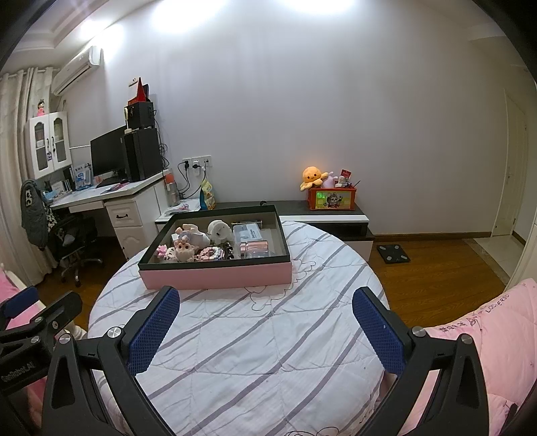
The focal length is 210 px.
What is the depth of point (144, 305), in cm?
30.9
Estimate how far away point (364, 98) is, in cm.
118.5
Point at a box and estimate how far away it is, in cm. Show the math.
Location: (338, 199)
Edges: (332, 188), (332, 210)
Apparent span = 210 - 188 = 22 px
Physical span ≈ 15.1 cm
Distance = focal length * physical span / apparent span = 210 * 15.1 / 22 = 144.1 cm
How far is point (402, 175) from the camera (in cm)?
142.5
